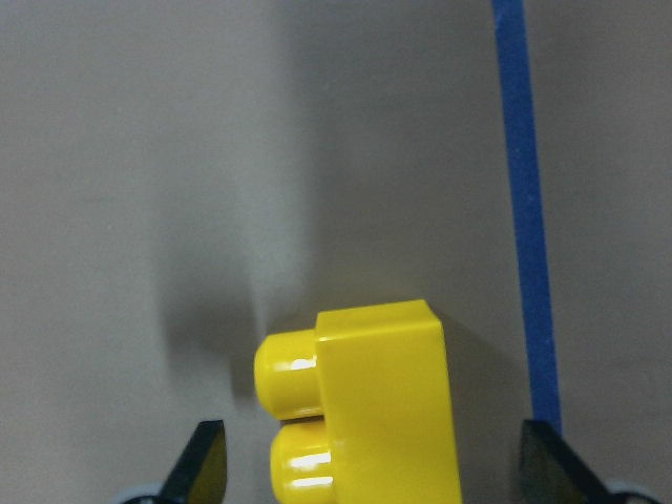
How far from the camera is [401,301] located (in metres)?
0.172

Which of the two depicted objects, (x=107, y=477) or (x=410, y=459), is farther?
(x=107, y=477)

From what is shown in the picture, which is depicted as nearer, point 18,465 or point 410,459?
point 410,459

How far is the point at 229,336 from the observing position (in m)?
0.173

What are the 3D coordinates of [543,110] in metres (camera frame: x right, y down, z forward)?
(0.069, -0.048, 0.163)

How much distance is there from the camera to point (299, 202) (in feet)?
0.548

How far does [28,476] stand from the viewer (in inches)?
7.04

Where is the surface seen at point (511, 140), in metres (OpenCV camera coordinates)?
(0.058, -0.038, 0.164)

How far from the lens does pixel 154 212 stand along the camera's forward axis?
0.167 m

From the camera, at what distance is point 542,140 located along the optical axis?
16.5cm

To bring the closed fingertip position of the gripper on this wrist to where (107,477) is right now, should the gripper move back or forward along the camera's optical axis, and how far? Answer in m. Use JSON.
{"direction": "forward", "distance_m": 0.019}

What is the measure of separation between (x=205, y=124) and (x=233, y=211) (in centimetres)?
3.0

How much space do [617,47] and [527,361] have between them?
11.1 centimetres

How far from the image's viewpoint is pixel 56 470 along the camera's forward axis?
179mm

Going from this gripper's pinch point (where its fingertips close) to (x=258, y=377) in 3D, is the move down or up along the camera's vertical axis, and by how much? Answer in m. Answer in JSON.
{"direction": "up", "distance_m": 0.019}

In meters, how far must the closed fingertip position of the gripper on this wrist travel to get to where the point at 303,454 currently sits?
0.025

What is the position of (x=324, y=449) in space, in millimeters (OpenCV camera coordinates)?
(-4, 61, 152)

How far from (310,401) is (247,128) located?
9.1 centimetres

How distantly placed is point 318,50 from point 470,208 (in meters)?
0.073

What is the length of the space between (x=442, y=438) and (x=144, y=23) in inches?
6.37

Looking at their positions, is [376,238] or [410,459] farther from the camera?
[376,238]

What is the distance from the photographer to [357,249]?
0.555 ft

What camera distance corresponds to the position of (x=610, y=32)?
16.0 cm

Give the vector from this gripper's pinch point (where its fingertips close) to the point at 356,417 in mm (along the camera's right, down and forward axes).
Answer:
(-7, -9, -17)

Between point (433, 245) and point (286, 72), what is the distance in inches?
3.01
